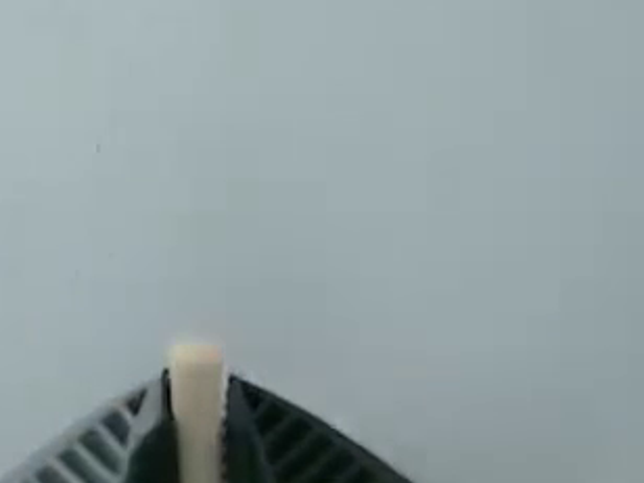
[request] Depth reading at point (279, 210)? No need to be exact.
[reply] about 31 centimeters
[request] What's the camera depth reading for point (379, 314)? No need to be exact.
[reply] about 35 centimeters
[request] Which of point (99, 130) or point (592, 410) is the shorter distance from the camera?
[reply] point (99, 130)
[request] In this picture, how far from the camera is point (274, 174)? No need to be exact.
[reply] about 31 centimeters
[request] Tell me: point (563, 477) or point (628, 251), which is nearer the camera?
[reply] point (628, 251)
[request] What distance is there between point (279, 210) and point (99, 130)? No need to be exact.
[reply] about 7 centimeters
